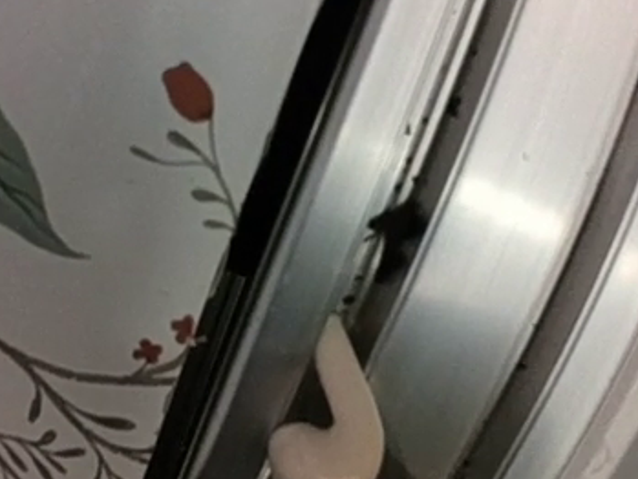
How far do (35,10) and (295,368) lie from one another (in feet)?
0.211

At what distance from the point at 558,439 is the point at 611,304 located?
0.025 metres

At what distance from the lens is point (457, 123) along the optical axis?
0.085 meters

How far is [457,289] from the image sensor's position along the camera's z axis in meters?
0.090

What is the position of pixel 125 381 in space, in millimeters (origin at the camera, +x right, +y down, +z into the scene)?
(-29, 22, 90)

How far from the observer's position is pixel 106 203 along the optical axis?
0.084m

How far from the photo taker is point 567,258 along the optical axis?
0.295 feet

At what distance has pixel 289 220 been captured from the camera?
0.087 metres

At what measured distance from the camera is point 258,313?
0.089m

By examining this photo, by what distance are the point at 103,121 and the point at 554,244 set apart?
0.068 meters

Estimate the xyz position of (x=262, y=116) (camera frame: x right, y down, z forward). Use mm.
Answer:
(-8, -17, 83)

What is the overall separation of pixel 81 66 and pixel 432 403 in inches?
2.83

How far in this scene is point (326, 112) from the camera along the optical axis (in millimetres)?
84

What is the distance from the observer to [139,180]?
8.4 centimetres

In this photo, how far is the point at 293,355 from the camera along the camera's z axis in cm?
9.1

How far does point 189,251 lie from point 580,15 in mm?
66

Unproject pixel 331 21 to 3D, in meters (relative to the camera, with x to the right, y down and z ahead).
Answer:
(0.002, -0.030, 0.081)

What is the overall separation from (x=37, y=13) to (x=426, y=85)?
5.6 cm
